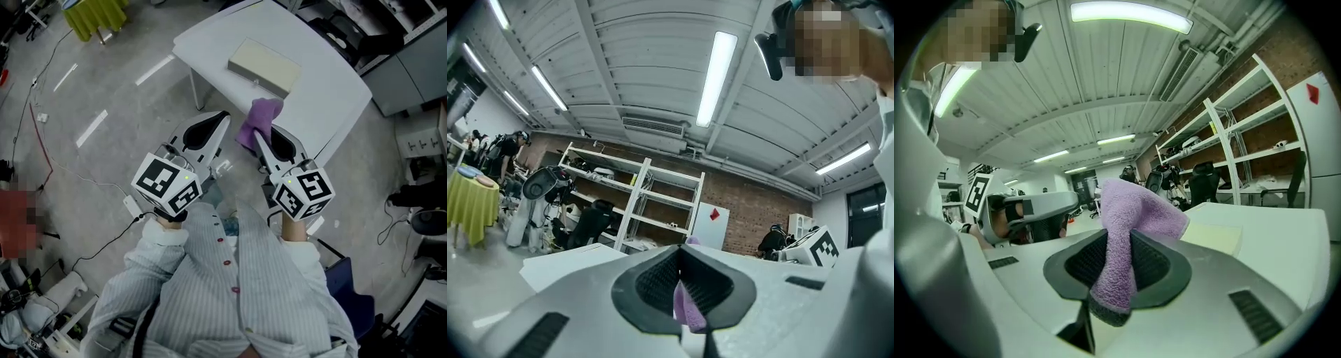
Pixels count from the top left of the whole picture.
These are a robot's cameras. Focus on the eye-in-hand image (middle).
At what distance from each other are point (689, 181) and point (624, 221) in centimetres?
132.4

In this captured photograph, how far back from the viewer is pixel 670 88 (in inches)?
65.61

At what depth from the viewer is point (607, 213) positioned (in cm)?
137.5

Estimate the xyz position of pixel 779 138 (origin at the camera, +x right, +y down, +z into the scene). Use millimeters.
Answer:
(2014, -786, 1708)

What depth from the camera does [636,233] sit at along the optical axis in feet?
7.550

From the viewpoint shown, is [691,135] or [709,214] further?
[691,135]

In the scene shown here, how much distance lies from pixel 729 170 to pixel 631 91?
2577 millimetres

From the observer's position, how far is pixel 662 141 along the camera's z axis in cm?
255.1

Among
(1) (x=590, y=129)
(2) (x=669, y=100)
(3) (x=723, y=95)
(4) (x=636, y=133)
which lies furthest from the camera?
(1) (x=590, y=129)

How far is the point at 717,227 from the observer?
173.9 cm

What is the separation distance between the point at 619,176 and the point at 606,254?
2.310 metres

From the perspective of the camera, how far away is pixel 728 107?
1.476 meters

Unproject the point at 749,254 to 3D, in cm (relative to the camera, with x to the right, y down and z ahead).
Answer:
(175.5, 169.7, 208.4)

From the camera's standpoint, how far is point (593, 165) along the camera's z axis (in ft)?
9.195

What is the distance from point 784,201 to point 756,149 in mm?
1737

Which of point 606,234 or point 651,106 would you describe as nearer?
point 606,234

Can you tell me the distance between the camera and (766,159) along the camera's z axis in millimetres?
2338

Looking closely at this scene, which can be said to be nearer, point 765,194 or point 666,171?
point 666,171

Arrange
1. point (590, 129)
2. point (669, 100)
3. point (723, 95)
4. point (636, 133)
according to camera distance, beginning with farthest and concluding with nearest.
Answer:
point (590, 129) > point (636, 133) > point (669, 100) > point (723, 95)

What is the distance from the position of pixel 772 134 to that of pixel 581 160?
391.4 centimetres

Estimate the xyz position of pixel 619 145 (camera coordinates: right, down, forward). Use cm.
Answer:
(-136.7, -89.4, 307.9)

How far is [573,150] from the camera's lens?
7.626 feet

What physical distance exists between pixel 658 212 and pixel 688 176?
3.332 ft
